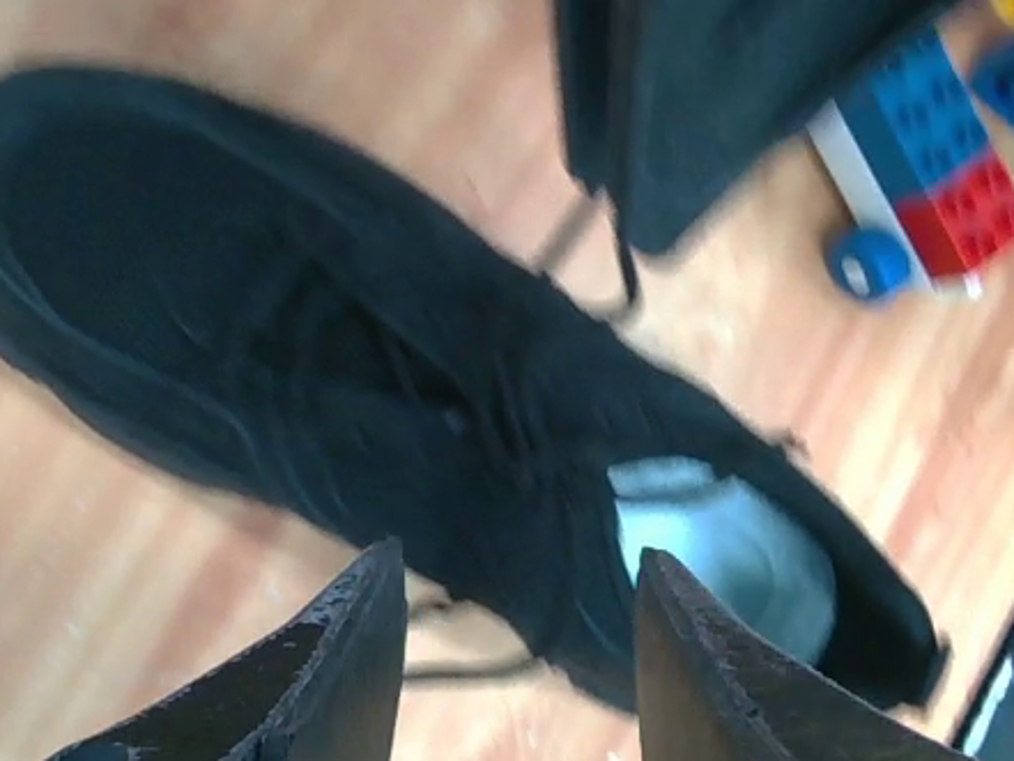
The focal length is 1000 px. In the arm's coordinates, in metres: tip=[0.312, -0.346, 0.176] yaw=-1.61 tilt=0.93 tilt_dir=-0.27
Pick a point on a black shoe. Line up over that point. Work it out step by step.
Black shoe: pixel (235, 290)
Spot straight below the gripper: (361, 507)
Offset right in the image ≈ -0.040 m
Offset up in the image ≈ 0.052 m
Image right, in the arm's axes = (cos(yaw), sin(yaw)) = (cos(-1.61), sin(-1.61)) = (-0.039, -0.999)
Image up, in the arm's axes = (-sin(yaw), cos(yaw)) = (0.999, -0.039)
Move = offset right * image right + offset up * image up = -0.040 * (-0.039, -0.999) + 0.052 * (0.999, -0.039) = (0.054, 0.038) m
New position = tip + move = (0.312, -0.346) + (0.054, 0.038) = (0.366, -0.308) m
Length of the move = sqrt(0.054^2 + 0.038^2) = 0.066 m
Lined up before moving (within 0.02 m)? 0.066 >= 0.02, so no
